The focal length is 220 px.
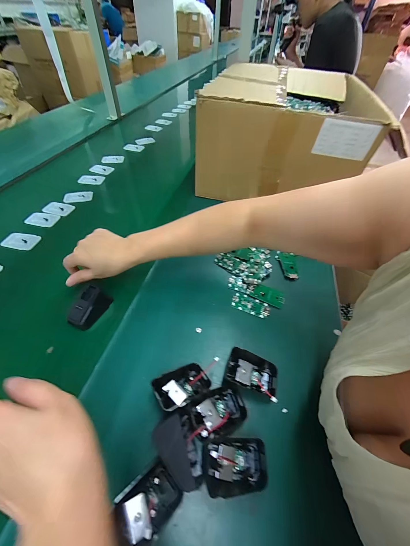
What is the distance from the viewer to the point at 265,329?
397 millimetres

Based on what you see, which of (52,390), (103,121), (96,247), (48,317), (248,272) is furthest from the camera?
(103,121)

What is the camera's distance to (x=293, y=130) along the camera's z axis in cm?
42.0

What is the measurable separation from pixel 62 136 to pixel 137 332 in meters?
1.129

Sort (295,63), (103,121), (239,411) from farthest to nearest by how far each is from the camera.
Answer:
1. (295,63)
2. (103,121)
3. (239,411)

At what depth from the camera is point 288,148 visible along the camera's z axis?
452 mm

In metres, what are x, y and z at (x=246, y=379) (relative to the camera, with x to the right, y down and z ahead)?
(0.053, 0.137, 0.280)

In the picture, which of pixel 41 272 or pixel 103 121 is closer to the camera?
pixel 41 272

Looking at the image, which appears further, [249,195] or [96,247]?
[249,195]

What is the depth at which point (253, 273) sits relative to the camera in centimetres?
40.6

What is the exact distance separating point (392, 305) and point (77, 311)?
0.387m

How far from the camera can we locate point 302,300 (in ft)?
1.313

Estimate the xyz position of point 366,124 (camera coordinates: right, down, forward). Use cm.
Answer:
(28.8, -26.4, 38.6)

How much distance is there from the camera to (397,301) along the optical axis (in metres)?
0.178

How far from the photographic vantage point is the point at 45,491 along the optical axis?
0.421 ft

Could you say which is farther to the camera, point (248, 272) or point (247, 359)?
point (248, 272)

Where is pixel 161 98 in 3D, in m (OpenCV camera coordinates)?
(-0.264, -1.057, 1.309)

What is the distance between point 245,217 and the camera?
0.302 metres

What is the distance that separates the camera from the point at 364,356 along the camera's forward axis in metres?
0.191

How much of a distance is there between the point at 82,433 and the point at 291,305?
355 millimetres

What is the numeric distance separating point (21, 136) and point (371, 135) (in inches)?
53.59

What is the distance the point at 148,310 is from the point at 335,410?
27.4 centimetres

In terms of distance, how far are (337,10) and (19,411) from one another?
1.779 metres
